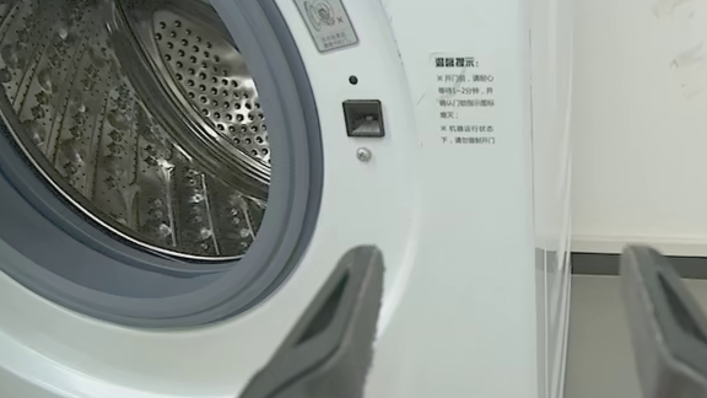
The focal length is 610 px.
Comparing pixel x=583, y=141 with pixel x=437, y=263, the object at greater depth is pixel x=583, y=141.
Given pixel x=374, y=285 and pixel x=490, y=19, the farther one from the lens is pixel x=490, y=19.
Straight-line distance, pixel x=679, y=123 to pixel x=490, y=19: 675 mm.
